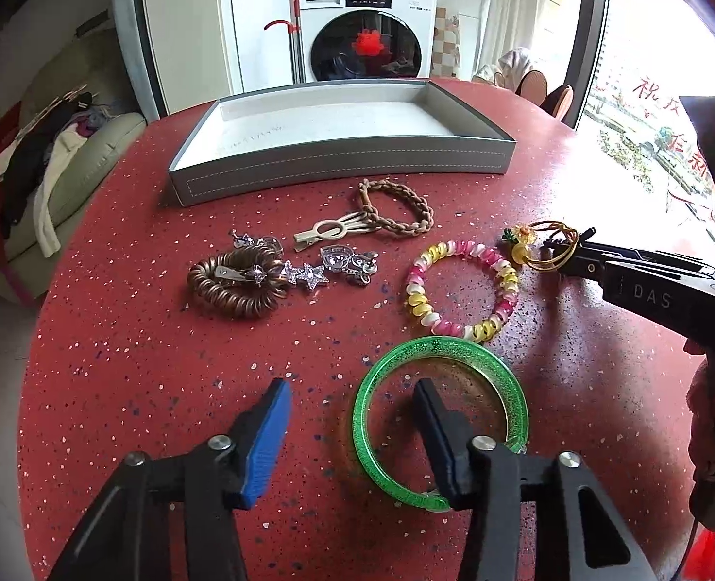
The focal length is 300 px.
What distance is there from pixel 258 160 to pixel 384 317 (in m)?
0.142

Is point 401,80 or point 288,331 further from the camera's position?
point 401,80

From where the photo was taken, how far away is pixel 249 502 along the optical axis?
5.8 cm

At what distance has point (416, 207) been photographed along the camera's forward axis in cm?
19.9

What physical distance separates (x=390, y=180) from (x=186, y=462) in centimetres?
22.1

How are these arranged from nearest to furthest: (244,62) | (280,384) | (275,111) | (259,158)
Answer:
(280,384) → (259,158) → (275,111) → (244,62)

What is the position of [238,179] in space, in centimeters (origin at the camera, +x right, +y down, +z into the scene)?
(-8.8, -8.3, 20.0)

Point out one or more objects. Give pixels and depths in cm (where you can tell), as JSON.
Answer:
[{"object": "red tabletop", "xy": [154, 365], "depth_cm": 12.8}, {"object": "copper coil tie", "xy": [231, 307]}, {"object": "grey tray", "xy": [340, 168], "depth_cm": 21.3}, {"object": "green bangle", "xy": [446, 353]}, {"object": "braided brown tie", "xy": [417, 204]}, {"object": "cream clip", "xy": [324, 231], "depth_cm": 18.2}]

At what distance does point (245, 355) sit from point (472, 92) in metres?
0.569

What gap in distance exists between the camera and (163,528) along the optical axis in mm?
47

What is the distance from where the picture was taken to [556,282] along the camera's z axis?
0.539 feet

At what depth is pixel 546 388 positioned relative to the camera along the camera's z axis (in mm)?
123

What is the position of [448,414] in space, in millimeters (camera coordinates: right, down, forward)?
(30, 39, 88)

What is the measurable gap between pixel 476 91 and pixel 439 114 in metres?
0.236

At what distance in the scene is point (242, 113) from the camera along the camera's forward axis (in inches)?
12.64

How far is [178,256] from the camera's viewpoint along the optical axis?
175 mm

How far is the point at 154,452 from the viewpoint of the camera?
0.101 meters
